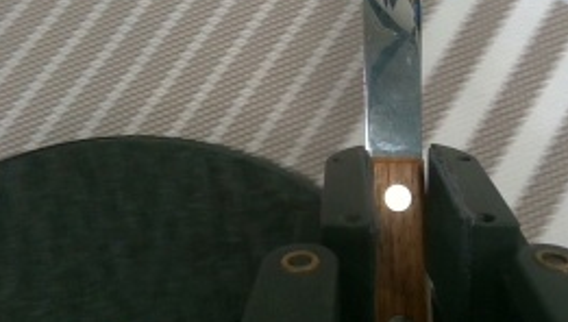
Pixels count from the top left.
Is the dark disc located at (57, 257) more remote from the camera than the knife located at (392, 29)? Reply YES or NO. YES
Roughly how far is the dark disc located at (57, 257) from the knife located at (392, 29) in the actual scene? About 112 millimetres apart.
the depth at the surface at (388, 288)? 85 millimetres from the camera.
